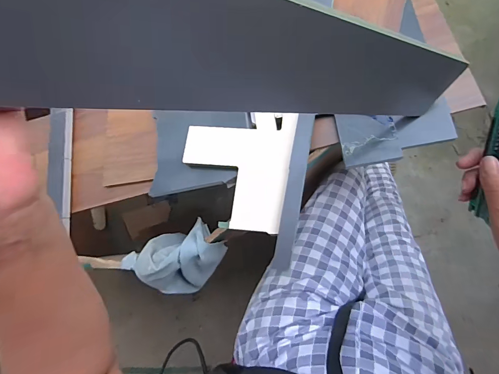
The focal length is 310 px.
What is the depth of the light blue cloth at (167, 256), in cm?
56.3
